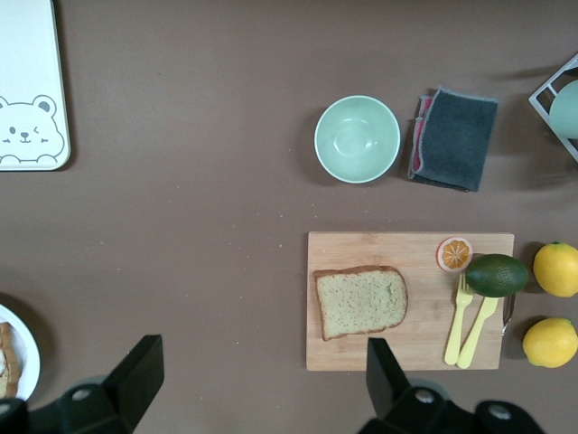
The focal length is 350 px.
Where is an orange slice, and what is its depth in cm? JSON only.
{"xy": [454, 253], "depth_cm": 55.2}
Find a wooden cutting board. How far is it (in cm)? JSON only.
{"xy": [418, 341], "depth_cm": 58.2}
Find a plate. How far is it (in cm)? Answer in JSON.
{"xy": [24, 345], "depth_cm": 57.1}
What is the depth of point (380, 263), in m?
0.558
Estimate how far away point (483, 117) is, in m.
0.517
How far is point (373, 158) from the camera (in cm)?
51.6
